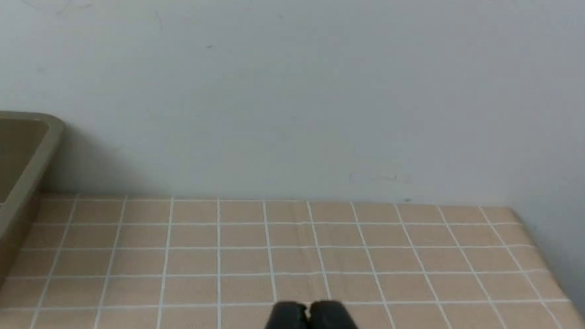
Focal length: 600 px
- How do pixel [388, 191] and pixel [544, 313] compare, which is closer to the camera?
- Pixel [544, 313]
- How do pixel [213, 318] and pixel [560, 67] compare, which is closer to the camera?
- Pixel [213, 318]
- Pixel [560, 67] to pixel [388, 191], how far?
- Approx. 20.6 cm
- What's the distance to pixel [268, 266] from the camera position?
- Approx. 54.5 cm
- how far away is pixel [140, 67] from the camera in this shot
- Approx. 57.0 cm
- distance camera pixel [13, 26]
- Approx. 55.1 cm
- Based on this photo, what's the distance between pixel [544, 313] and pixel [213, 318]?
- Approx. 28.3 cm
